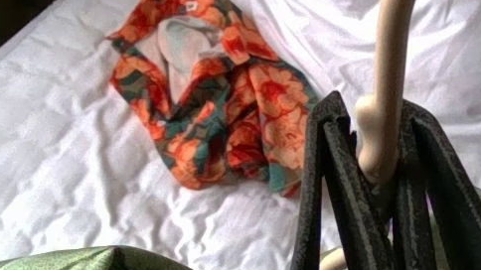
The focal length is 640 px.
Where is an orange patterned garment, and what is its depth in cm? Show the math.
Location: (221, 100)
Edges: (158, 150), (269, 48)
Apparent span = √((269 − 158)² + (150 − 48)²) = 151 px
Real span ≈ 22.4 cm
Depth = focal length × real span ÷ apparent span = 640 × 22.4 ÷ 151 = 94.9 cm
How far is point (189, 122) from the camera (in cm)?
91.9
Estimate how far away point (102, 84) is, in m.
1.00
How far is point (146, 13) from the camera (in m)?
1.07
